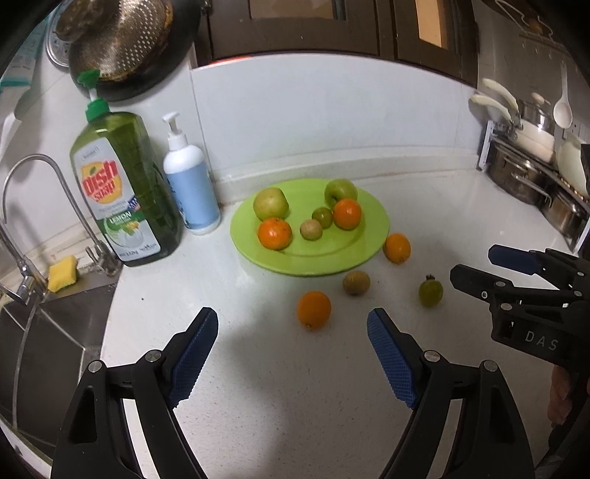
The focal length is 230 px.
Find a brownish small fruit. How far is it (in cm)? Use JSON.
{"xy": [356, 283], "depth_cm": 22.0}
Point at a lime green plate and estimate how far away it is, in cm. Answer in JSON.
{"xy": [376, 236], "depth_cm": 27.2}
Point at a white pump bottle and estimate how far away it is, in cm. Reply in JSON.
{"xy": [190, 184], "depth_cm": 27.1}
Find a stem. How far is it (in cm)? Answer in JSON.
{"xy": [430, 278], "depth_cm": 21.0}
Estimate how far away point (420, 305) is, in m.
0.211
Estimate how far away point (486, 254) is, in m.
0.251
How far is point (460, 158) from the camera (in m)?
0.451
